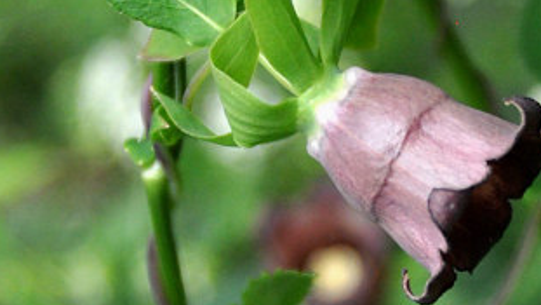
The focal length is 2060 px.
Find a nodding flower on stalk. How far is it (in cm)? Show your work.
Position in the image: (427, 168)
Opposite edges: (320, 101), (510, 218)
Apparent span = √((510 − 320)² + (218 − 101)²) = 223 px
Actual span ≈ 2.9 cm
Depth = focal length × actual span ÷ apparent span = 2060 × 2.9 ÷ 223 = 26.8 cm
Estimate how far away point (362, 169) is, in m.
0.270
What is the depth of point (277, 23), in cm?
27.2
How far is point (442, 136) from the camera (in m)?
0.265
